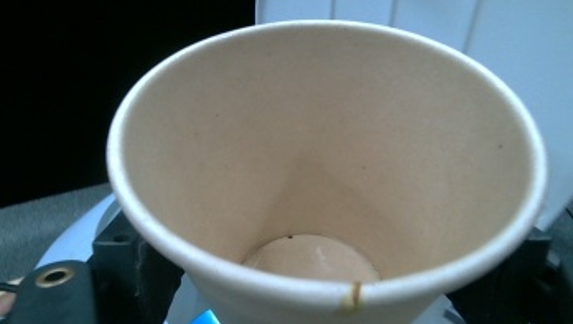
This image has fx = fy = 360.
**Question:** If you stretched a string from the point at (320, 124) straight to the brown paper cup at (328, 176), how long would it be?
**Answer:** roughly 1.0 inches

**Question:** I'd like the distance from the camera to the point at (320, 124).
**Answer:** roughly 4.5 inches

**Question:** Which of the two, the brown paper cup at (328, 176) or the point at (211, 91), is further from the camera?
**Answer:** the brown paper cup at (328, 176)

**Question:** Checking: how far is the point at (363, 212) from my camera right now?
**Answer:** roughly 5.2 inches

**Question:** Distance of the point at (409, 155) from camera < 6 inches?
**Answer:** yes

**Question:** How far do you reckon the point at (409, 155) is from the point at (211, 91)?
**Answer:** roughly 2.2 inches

